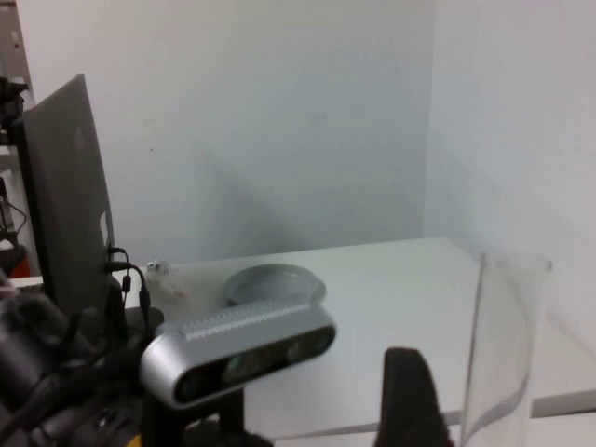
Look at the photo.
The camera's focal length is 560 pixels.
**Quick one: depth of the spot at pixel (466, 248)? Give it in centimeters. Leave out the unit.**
112.9

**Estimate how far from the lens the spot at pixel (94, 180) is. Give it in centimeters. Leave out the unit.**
79.9

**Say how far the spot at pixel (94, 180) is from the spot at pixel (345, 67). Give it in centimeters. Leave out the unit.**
62.3

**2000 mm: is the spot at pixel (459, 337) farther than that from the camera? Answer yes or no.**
No.

